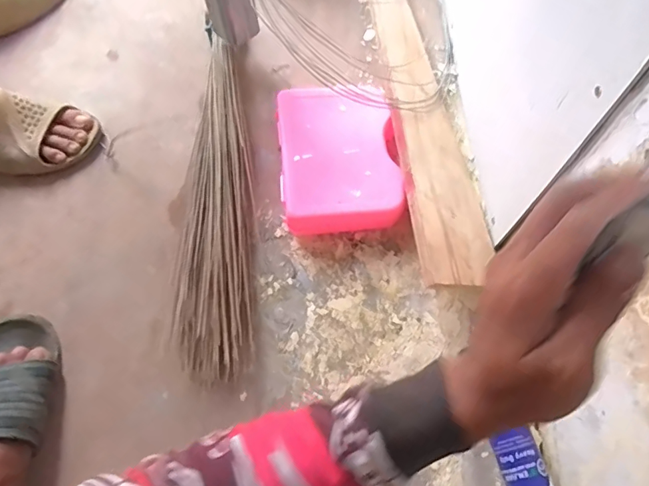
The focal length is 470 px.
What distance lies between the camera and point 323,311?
1.970ft

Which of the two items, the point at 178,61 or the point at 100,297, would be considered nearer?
the point at 100,297

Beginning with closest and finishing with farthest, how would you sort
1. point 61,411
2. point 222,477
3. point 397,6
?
point 222,477
point 61,411
point 397,6

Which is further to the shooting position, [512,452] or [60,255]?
[60,255]

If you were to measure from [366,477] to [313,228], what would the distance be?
1.222 ft

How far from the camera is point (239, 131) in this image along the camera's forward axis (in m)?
0.689

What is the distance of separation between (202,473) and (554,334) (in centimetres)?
22.5

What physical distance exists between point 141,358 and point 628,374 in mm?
523

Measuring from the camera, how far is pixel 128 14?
2.803 feet

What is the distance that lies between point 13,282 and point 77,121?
24.5cm

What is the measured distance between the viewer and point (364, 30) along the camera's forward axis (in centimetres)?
79.7

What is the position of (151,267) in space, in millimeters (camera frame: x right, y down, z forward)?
(-222, 31, 620)

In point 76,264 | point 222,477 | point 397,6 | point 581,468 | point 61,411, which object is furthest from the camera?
point 397,6

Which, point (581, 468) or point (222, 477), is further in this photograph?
point (581, 468)

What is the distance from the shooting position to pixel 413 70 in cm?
69.5

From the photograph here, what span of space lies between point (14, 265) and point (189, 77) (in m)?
0.396

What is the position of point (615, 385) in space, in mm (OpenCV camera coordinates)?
(244, 120, 375)

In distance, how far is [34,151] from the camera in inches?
26.85

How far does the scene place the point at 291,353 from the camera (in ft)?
1.911

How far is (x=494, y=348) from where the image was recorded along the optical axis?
22.6cm

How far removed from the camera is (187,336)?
0.591m

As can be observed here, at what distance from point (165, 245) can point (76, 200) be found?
16.3cm

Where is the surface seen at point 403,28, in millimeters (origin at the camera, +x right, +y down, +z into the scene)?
(126, -342, 734)
